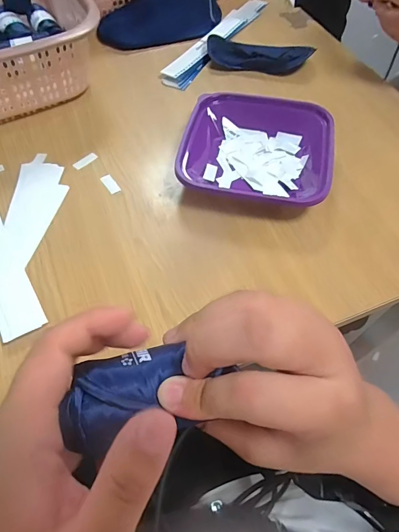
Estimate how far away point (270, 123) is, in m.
0.446
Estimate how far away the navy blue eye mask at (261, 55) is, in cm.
59.2
